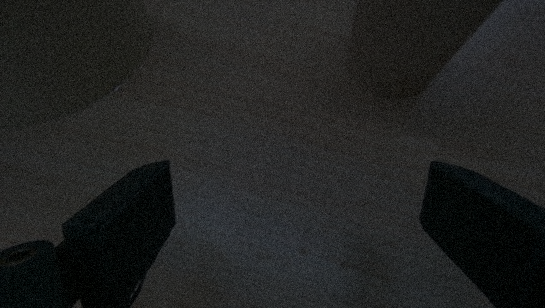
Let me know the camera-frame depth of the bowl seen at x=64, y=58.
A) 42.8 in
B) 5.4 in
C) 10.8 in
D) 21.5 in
B) 5.4 in
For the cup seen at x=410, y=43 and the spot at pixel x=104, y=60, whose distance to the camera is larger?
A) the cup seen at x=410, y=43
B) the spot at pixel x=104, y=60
B) the spot at pixel x=104, y=60
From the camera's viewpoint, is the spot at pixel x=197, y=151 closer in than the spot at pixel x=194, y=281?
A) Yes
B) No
B) No
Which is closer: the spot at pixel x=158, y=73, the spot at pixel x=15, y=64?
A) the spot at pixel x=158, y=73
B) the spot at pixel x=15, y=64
B) the spot at pixel x=15, y=64
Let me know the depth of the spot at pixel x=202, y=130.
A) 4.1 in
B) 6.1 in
B) 6.1 in
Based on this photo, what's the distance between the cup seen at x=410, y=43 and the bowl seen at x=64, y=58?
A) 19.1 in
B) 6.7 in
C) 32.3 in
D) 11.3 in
B) 6.7 in
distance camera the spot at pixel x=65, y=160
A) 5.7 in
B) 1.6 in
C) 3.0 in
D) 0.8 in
A) 5.7 in
